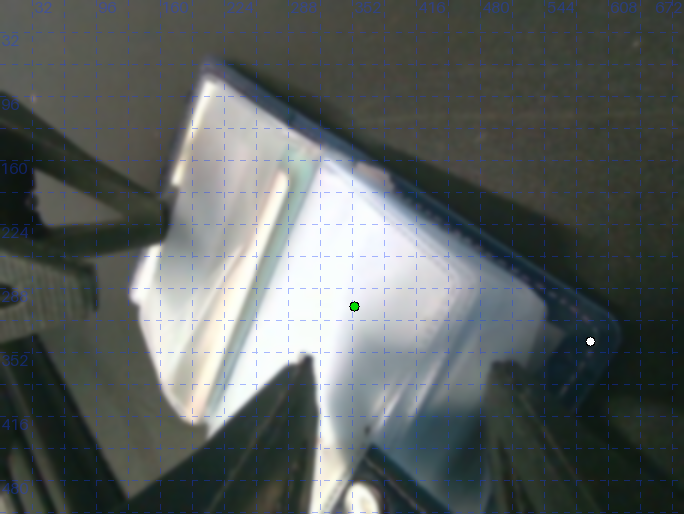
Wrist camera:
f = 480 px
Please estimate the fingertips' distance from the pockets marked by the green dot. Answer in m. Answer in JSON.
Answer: {"answer_m": 0.019}
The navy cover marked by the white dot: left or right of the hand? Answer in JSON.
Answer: {"answer": "right"}
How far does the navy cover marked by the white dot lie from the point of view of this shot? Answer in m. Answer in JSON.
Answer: {"answer_m": 0.090}
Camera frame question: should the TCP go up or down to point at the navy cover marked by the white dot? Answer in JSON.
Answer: {"answer": "up"}
